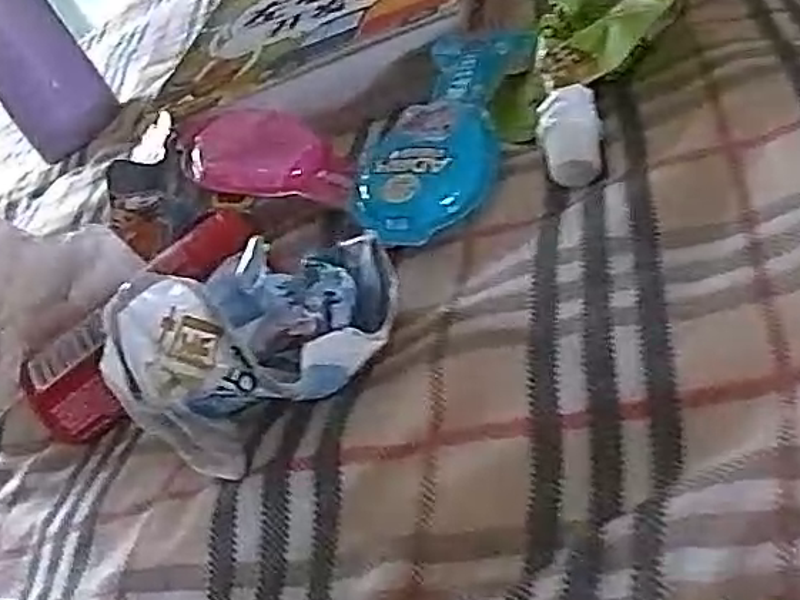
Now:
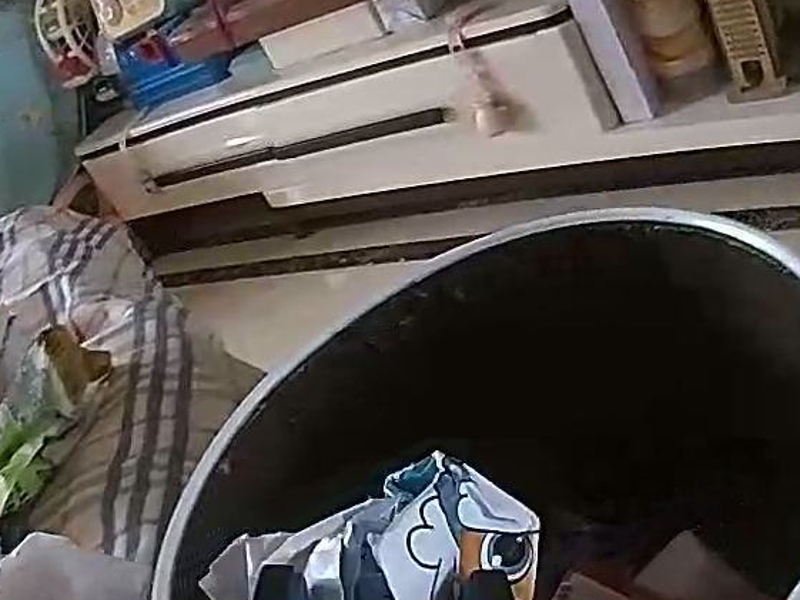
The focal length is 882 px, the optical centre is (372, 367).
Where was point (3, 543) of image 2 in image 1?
[601, 106]
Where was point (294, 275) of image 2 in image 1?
hidden
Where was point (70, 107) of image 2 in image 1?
out of view
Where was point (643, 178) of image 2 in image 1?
out of view
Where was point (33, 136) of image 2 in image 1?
out of view
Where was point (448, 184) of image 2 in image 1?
out of view
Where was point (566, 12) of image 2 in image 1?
out of view
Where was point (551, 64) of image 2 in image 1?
out of view
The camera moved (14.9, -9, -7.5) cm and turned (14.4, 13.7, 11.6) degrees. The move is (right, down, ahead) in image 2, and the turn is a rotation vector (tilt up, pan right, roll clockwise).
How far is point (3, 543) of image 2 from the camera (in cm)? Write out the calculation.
In image 1: (601, 106)
Lens distortion: too large to triangulate
Depth by eye ≈ 34.5 cm
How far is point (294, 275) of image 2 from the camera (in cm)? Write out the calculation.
In image 1: hidden, so can't triangulate
Depth by eye ≈ 150.4 cm
